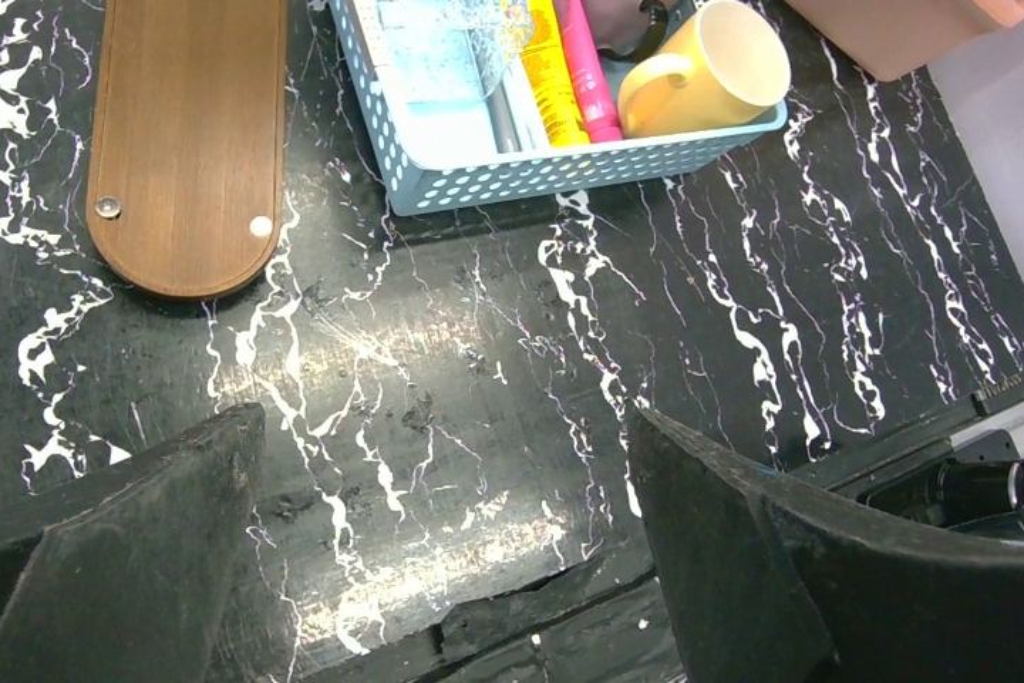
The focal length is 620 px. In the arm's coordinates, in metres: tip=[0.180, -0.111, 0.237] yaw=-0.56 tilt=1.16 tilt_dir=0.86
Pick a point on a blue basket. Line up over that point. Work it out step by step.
Blue basket: pixel (428, 185)
Spot straight below the gripper: (318, 471)
Gap right in the image ≈ 0.047 m
Gap up in the image ≈ 0.162 m
Image right, in the arm's axes = (cos(yaw), sin(yaw)) = (cos(-0.56), sin(-0.56)) = (0.847, -0.531)
Image up, in the arm's axes = (-sin(yaw), cos(yaw)) = (0.531, 0.847)
Move = gap right × image right + gap up × image up = 0.047 × (0.847, -0.531) + 0.162 × (0.531, 0.847) = (0.126, 0.112) m
Goal = tip + move = (0.180, -0.111) + (0.126, 0.112) = (0.306, 0.001) m
Length of the move = √(0.126² + 0.112²) = 0.169 m
Lined up before moving (within 0.02 m)? 0.169 ≥ 0.02, so no
